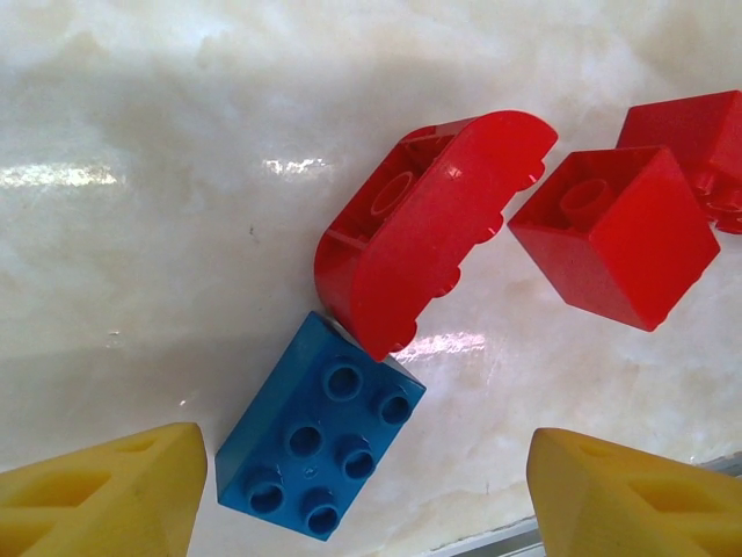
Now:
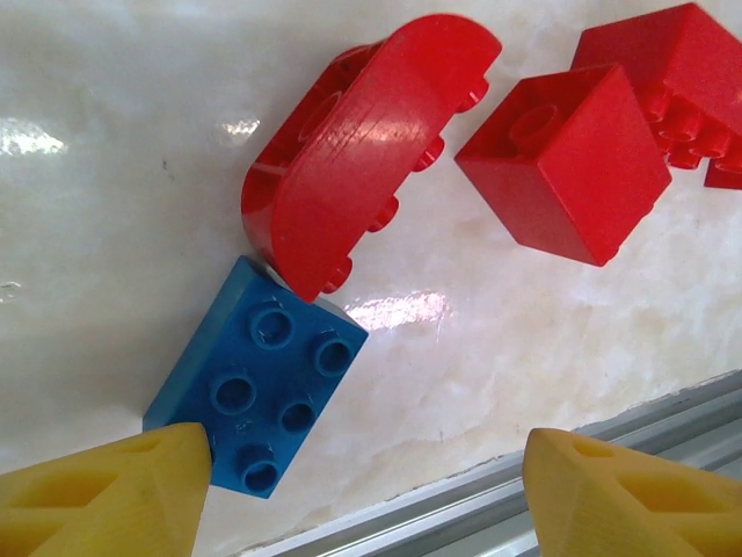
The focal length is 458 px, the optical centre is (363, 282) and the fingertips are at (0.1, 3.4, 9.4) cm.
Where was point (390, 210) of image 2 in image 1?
[453, 279]
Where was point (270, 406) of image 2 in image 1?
[336, 453]
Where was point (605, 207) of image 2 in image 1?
[654, 276]
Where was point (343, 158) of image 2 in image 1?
[416, 234]
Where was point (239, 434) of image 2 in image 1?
[305, 478]
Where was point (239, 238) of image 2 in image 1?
[310, 295]
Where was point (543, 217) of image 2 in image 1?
[592, 283]
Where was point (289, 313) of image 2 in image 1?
[358, 369]
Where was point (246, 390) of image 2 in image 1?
[316, 437]
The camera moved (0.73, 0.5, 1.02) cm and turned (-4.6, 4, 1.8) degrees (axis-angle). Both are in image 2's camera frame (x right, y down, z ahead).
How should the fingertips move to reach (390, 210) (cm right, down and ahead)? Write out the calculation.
Same point in image 1: (453, 279)
Lens distortion: small
Without the rotation = (453, 279) rotated by (4.6, -4, -1.8) degrees = (420, 240)
Disparity in x = 420 - 390 = 30 px
Pixels from centre = 420 - 363 = 57 px
Depth = (focal length * move right - pixels from centre * move ahead) / disparity = (458 * 0.73 - 57 * 1.02) / 30 = (334.34 - 58.14) / 30 = 276.2 / 30 = 9.2 cm
Right of the camera = (x - centre x) * depth / focal length = (390 - 363) * 9.2 / 458 = 0.5 cm
Down from the camera = (y - centre y) * depth / focal length = (210 - 282) * 9.2 / 458 = -1.4 cm
Offset = (right, down, depth) - fingertips = (0.5, -1.4, 9.2) - (0.1, 3.4, 9.4) = (0.4, -4.8, -0.2) cm
Between the fingers? no
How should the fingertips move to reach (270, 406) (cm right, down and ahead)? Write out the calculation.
Same point in image 1: (336, 453)
Lens distortion: small
Without the rotation = (336, 453) rotated by (4.6, -4, -1.8) degrees = (310, 414)
Disparity in x = 310 - 270 = 40 px
Pixels from centre = 310 - 363 = -53 px
Depth = (focal length * move right - pixels from centre * move ahead) / disparity = (458 * 0.73 - (-53) * 1.02) / 40 = (334.34 - (-54.06)) / 40 = 388.4 / 40 = 9.7 cm
Right of the camera = (x - centre x) * depth / focal length = (270 - 363) * 9.7 / 458 = -2.0 cm
Down from the camera = (y - centre y) * depth / focal length = (406 - 282) * 9.7 / 458 = 2.6 cm
Offset = (right, down, depth) - fingertips = (-2.0, 2.6, 9.7) - (0.1, 3.4, 9.4) = (-2.1, -0.8, 0.3) cm
Between the fingers? maybe
